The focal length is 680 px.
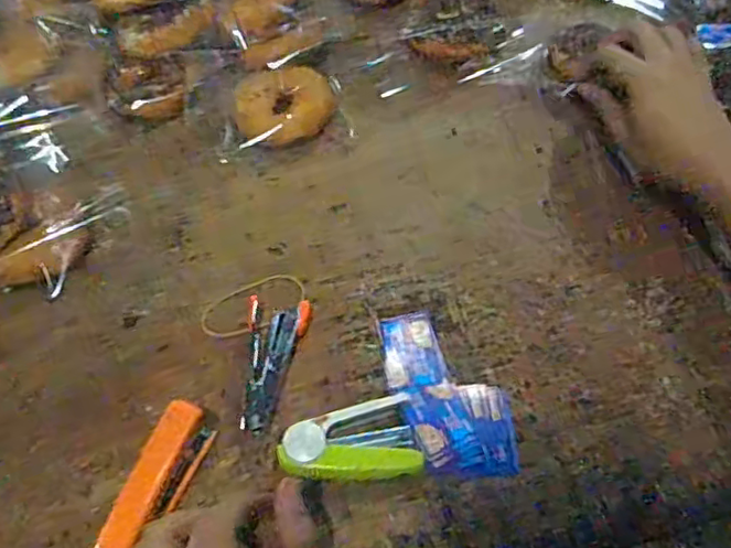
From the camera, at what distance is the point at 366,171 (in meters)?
0.570

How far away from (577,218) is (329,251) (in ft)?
0.646

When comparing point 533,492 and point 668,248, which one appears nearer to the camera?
point 533,492

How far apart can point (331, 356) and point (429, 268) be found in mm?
103

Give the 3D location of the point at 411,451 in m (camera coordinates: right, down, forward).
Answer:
(0.029, 0.112, 0.432)

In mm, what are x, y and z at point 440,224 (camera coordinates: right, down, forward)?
(60, -40, 540)

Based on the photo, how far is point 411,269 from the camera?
516 millimetres

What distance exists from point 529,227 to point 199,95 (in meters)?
0.306

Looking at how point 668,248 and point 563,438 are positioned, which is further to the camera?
point 668,248

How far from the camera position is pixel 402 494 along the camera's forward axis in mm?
423

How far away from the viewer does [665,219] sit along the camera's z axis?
516 millimetres

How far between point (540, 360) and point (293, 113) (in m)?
0.291

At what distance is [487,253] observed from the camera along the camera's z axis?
0.524m

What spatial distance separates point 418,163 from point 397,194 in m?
0.039

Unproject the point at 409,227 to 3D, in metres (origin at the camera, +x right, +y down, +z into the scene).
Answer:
(0.035, -0.037, 0.538)

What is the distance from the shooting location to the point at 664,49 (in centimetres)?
51.4

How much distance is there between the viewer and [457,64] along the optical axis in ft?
2.032

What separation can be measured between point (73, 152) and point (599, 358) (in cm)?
43.7

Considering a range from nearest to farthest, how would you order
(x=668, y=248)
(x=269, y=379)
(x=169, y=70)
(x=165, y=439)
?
1. (x=165, y=439)
2. (x=269, y=379)
3. (x=668, y=248)
4. (x=169, y=70)

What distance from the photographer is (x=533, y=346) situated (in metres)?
0.477

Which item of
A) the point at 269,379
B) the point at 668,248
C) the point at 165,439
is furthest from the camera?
the point at 668,248

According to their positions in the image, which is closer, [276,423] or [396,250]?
[276,423]

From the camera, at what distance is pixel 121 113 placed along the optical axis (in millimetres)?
583
